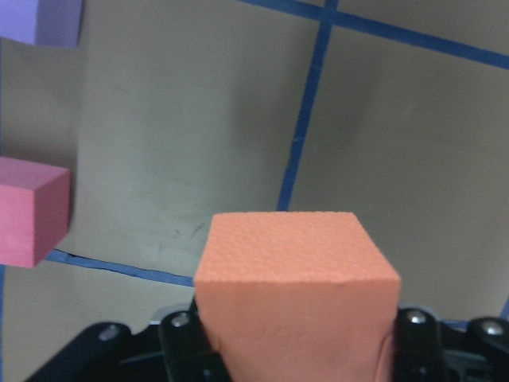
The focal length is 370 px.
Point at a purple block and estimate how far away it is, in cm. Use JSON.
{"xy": [48, 23], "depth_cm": 23.1}
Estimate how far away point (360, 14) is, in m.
0.278
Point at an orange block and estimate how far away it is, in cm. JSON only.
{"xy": [297, 292], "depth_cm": 10.7}
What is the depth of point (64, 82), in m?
0.283
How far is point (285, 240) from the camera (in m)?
0.128
